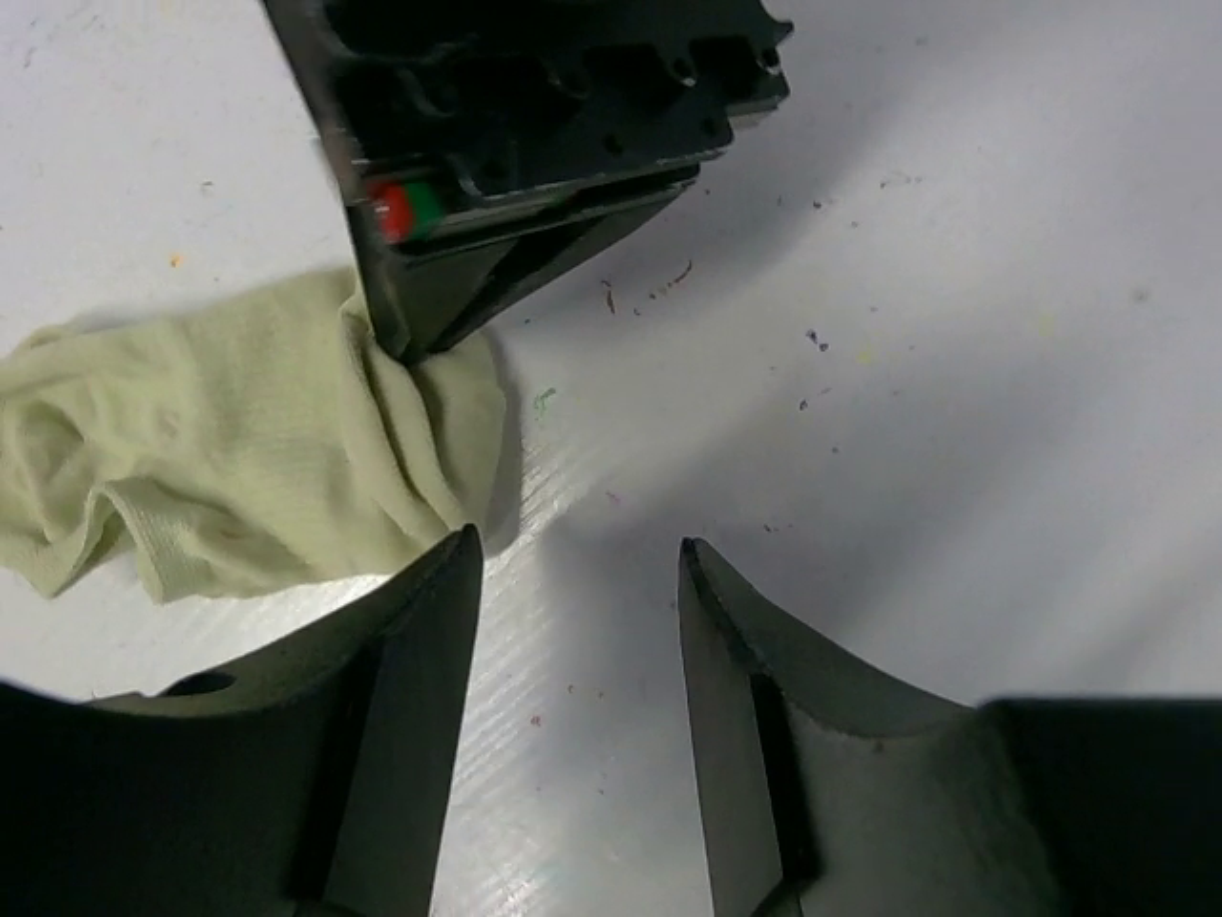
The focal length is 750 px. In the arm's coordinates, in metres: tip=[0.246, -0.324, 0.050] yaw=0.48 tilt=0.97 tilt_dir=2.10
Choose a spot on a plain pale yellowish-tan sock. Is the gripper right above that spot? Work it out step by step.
Plain pale yellowish-tan sock: at (239, 440)
Going straight down, the gripper lands at: (595, 547)
Error right in the picture ≈ -0.088 m
Error up in the picture ≈ 0.026 m
Picture right, in the arm's axes = (cos(yaw), sin(yaw)) = (cos(0.48), sin(0.48)) = (0.887, 0.462)
Picture up, in the arm's axes = (-sin(yaw), cos(yaw)) = (-0.462, 0.887)
Move = error right × picture right + error up × picture up = -0.088 × (0.887, 0.462) + 0.026 × (-0.462, 0.887) = (-0.090, -0.018) m
Goal = tip + move = (0.246, -0.324) + (-0.090, -0.018) = (0.156, -0.342) m
Distance to move = √((-0.090)² + (-0.018)²) = 0.092 m
Lined up (within 0.02 m)? 0.092 ≥ 0.02, so no
